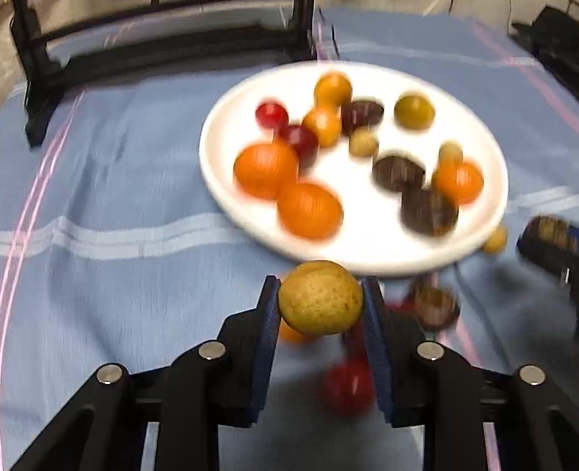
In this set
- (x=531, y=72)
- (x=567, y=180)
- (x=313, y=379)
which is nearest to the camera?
(x=313, y=379)

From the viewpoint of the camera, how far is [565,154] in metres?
0.306

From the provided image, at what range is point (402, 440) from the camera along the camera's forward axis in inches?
6.28

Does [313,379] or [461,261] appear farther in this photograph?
[461,261]

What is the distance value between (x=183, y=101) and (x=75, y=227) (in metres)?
0.188

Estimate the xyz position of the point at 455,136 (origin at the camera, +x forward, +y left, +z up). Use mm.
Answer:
(292, -161, 95)

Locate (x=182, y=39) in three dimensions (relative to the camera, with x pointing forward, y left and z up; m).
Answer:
(0.332, 0.128, 0.220)

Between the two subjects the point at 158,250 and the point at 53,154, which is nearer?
the point at 158,250

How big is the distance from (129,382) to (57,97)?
1.417 feet

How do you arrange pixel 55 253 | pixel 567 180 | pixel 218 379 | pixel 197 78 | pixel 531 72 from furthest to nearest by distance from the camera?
pixel 531 72
pixel 197 78
pixel 567 180
pixel 55 253
pixel 218 379

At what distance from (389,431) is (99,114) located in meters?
0.395

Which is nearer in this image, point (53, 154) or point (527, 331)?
point (527, 331)

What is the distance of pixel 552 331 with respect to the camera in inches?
7.39

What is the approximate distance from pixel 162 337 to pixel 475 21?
0.784 m

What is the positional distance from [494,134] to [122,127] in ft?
1.334

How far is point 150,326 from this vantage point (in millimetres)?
199

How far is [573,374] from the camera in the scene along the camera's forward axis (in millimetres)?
166

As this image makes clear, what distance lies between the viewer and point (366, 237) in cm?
23.4

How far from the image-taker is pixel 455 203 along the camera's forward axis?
23.4 centimetres

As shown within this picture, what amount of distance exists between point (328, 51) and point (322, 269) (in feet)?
1.334

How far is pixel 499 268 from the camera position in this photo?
224 millimetres

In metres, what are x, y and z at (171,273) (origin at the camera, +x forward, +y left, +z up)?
(0.222, 0.081, -0.027)

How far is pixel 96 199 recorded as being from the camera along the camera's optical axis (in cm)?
25.4
